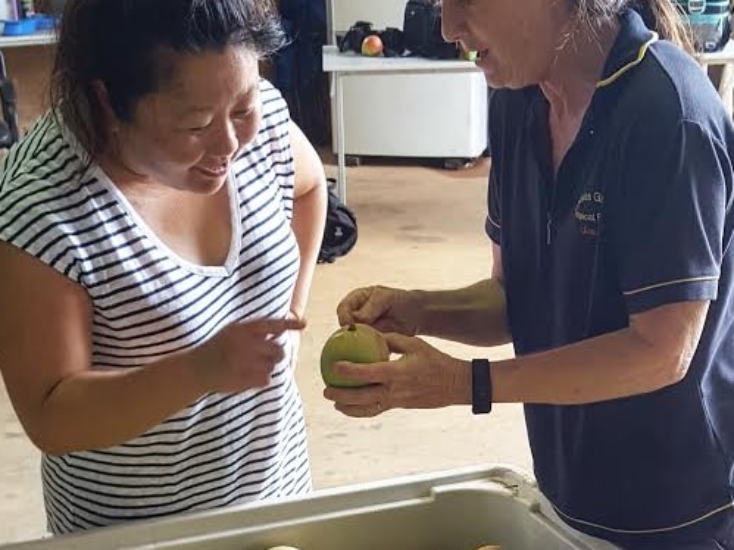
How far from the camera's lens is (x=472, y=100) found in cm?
687

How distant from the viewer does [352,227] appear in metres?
5.40

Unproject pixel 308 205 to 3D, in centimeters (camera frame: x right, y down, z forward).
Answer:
(-8, -9, 175)

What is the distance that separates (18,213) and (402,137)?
229 inches

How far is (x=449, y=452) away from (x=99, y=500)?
2.17 meters

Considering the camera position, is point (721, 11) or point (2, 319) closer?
point (2, 319)

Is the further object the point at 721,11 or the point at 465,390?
the point at 721,11

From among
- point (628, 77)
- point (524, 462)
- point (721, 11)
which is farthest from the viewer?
point (721, 11)

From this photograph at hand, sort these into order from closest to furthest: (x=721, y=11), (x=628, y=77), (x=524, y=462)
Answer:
(x=628, y=77) < (x=524, y=462) < (x=721, y=11)

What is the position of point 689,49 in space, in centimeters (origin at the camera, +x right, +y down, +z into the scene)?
(35, -25, 144)

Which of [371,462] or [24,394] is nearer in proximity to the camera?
[24,394]

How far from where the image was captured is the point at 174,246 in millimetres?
1479

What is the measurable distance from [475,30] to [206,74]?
28 centimetres

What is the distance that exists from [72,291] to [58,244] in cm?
5

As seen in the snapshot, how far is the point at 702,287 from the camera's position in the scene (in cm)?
123

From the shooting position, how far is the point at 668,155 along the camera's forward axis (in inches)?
48.4

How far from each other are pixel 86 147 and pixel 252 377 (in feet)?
1.01

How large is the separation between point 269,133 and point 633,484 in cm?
61

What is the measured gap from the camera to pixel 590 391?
1262 mm

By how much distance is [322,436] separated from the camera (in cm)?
373

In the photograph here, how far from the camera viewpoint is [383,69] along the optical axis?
5633 millimetres

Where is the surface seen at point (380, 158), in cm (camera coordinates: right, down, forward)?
(7, -64, 731)

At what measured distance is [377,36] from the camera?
595 cm
